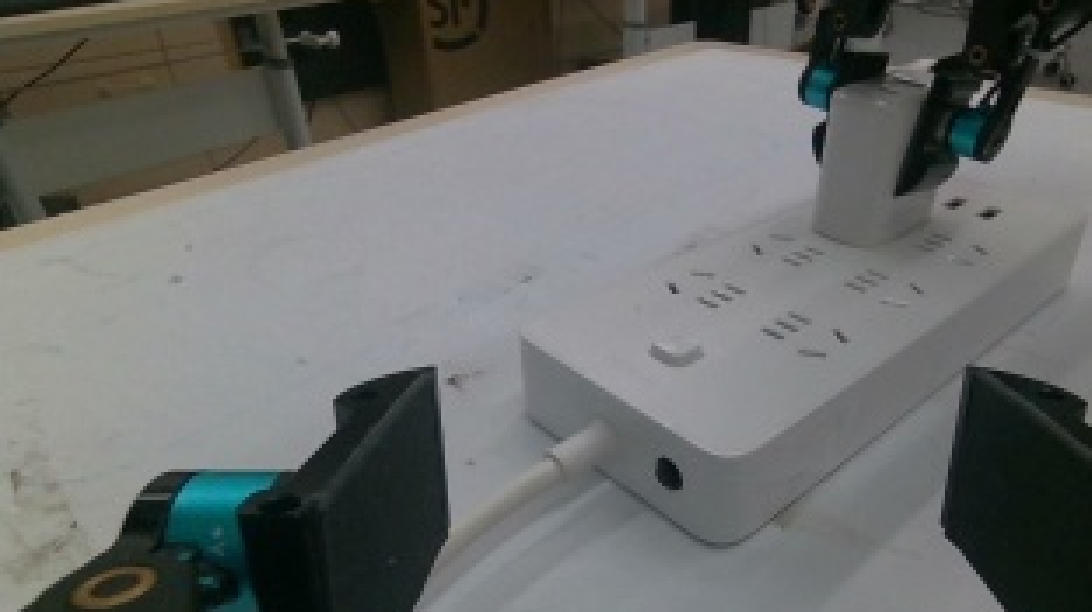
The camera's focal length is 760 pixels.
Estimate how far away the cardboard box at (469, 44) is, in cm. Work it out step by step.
Actual span ≈ 58.4 cm
Opposite edges: (386, 56), (556, 32)
Apparent span = √((556 - 386)² + (56 - 32)²) = 172 px
Distance from the camera = focal length × actual span / apparent span = 760 × 58.4 / 172 = 258.0 cm
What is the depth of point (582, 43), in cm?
274.2
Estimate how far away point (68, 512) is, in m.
0.21
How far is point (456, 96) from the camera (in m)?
2.50
